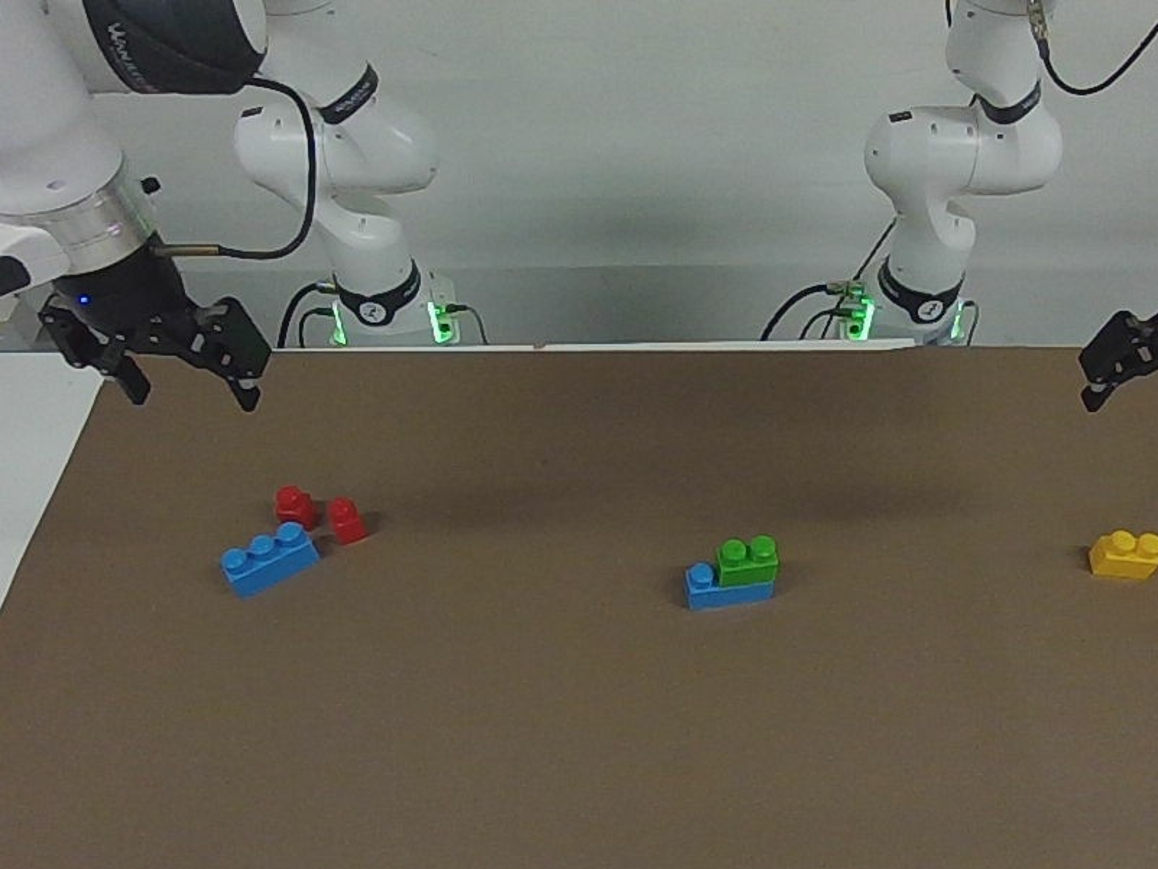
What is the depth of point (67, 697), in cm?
92.7
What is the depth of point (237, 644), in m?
0.969
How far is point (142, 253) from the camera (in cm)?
58.6
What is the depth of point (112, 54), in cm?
52.5
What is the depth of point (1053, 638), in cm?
98.8
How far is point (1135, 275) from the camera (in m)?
1.984
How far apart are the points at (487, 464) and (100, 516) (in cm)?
46.1
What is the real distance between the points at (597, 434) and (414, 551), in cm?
27.9
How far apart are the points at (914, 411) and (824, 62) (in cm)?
76.2
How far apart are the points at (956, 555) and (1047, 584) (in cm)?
10.5
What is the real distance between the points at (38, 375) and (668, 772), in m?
0.998
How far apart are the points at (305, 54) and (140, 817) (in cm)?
82.4
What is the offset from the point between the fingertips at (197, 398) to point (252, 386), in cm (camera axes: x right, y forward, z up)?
5.5, -2.3, 0.6
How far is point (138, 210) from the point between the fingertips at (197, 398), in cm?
19.3
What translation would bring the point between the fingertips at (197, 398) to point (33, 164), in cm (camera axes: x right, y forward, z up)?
2.4, -22.3, 10.1
